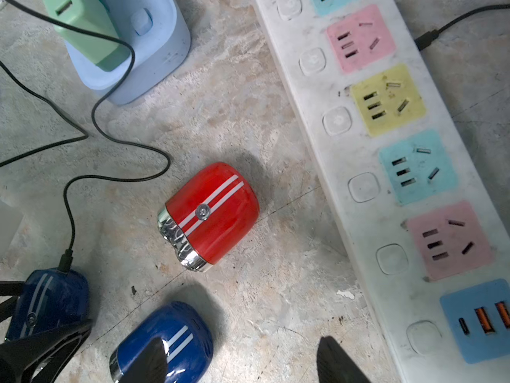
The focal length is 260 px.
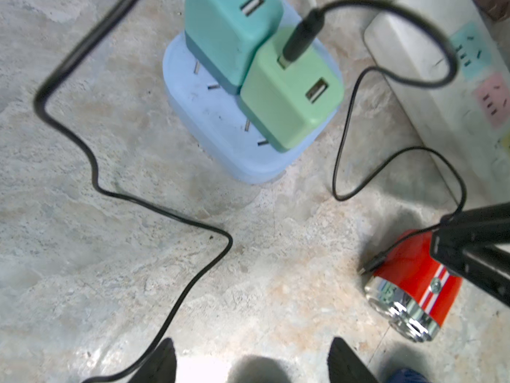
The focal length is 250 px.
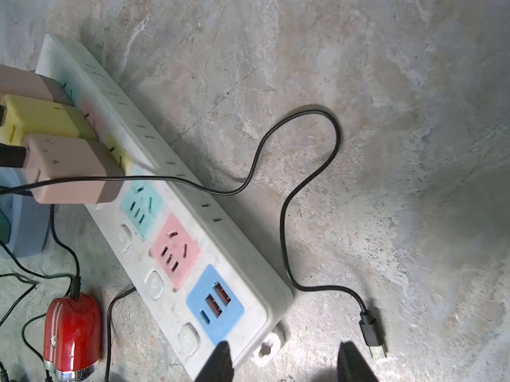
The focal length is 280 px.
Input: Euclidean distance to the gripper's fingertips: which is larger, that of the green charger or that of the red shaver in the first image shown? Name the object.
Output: The green charger
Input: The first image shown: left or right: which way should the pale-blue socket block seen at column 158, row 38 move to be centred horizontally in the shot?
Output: Right
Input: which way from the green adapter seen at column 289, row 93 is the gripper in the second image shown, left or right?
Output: Left
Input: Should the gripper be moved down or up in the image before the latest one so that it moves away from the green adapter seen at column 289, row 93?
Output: Down
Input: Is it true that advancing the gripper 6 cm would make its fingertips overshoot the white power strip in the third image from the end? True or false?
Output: False
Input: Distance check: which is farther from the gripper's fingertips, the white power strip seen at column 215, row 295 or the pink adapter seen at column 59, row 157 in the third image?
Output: The pink adapter
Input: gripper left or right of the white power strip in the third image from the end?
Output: Left
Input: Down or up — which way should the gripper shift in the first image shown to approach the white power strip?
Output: Up
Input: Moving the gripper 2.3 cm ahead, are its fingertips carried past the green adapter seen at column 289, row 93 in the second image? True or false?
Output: False
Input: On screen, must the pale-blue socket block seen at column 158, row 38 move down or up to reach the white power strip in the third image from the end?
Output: Down
